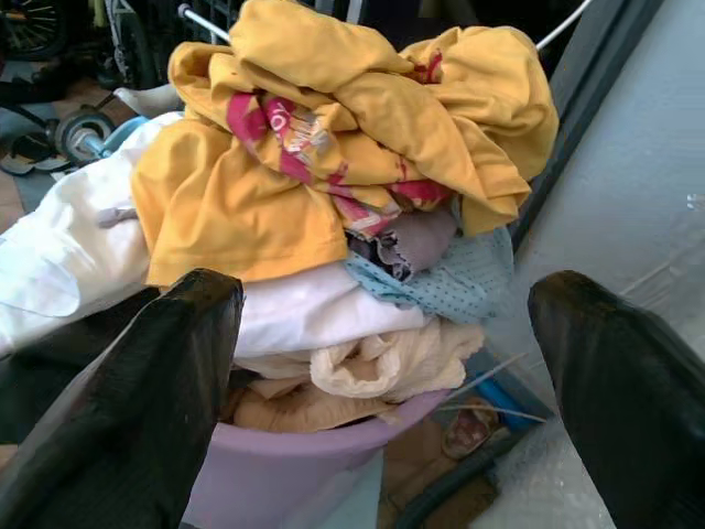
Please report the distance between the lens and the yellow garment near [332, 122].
251 mm
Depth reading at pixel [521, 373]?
1061 mm
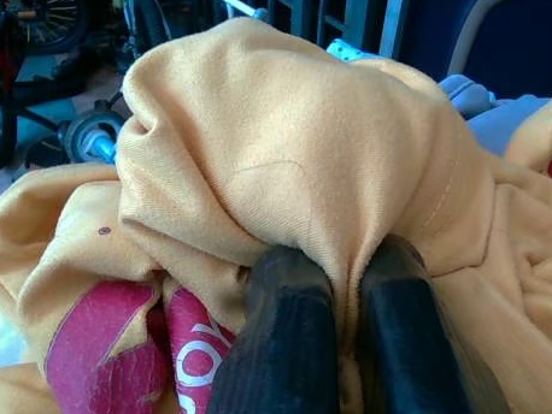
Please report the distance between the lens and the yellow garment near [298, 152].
87 mm
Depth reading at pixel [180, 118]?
101 mm
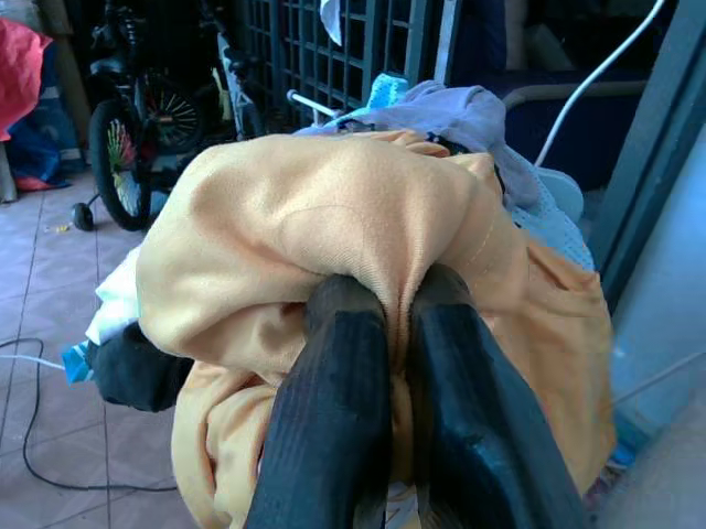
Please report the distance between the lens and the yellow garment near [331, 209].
87 mm
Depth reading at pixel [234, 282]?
97 mm
